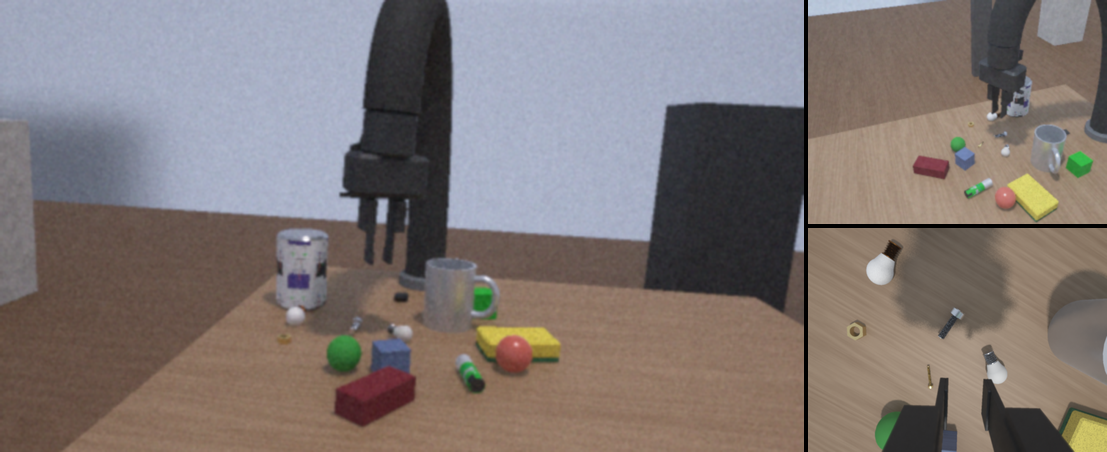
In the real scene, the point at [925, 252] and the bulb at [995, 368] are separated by 5 inches, point to point.
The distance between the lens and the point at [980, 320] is 9 inches.
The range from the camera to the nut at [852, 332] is 9 inches.
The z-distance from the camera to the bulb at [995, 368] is 8 inches.
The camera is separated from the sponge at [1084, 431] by 8 inches.
